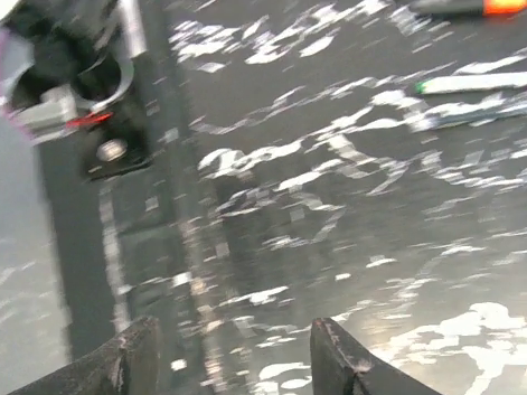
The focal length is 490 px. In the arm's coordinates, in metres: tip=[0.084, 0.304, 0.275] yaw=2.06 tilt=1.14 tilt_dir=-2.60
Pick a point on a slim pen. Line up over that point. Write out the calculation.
Slim pen: pixel (500, 80)
Where the gripper would land: (286, 373)
Offset right in the picture ≈ 0.205 m
Offset up in the picture ≈ 0.260 m
Picture right, in the arm's axes = (cos(yaw), sin(yaw)) = (cos(2.06), sin(2.06)) = (-0.470, 0.883)
Picture up, in the arm's axes = (-sin(yaw), cos(yaw)) = (-0.883, -0.470)
Move = offset right · picture right + offset up · picture up = 0.205 · (-0.470, 0.883) + 0.260 · (-0.883, -0.470) = (-0.326, 0.059) m
Goal = tip + move = (0.084, 0.304) + (-0.326, 0.059) = (-0.242, 0.363) m
Distance to move = √((-0.326)² + 0.059²) = 0.331 m
Already lined up (within 0.02 m)? 0.331 ≥ 0.02, so no
